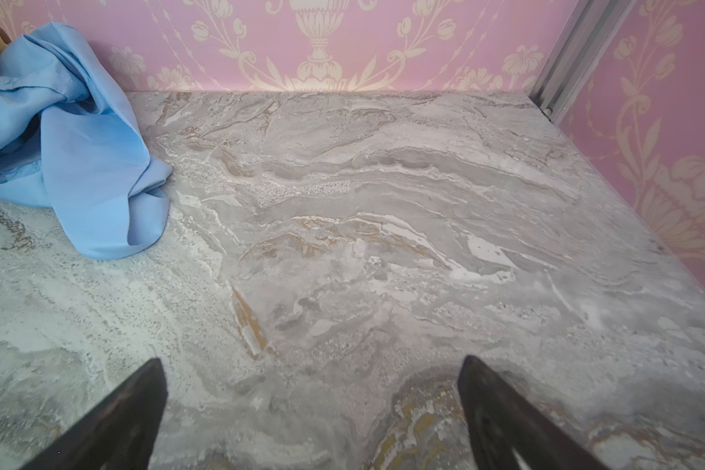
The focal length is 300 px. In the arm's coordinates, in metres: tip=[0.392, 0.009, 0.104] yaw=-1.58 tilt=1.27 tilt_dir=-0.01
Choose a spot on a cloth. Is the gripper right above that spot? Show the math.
Cloth: at (84, 169)
Where the gripper would land: (309, 438)
Error right in the image ≈ -0.204 m
Error up in the image ≈ 0.186 m
Image right, in the arm's axes = (cos(yaw), sin(yaw)) = (cos(-1.58), sin(-1.58)) = (-0.009, -1.000)
Image up, in the arm's axes = (-sin(yaw), cos(yaw)) = (1.000, -0.009)
Move = error right · image right + error up · image up = -0.204 · (-0.009, -1.000) + 0.186 · (1.000, -0.009) = (0.188, 0.202) m
Goal = tip + move = (0.392, 0.009) + (0.188, 0.202) = (0.580, 0.211) m
Length of the move = √(0.188² + 0.202²) = 0.276 m
Lined up (within 0.02 m)? 0.276 ≥ 0.02, so no
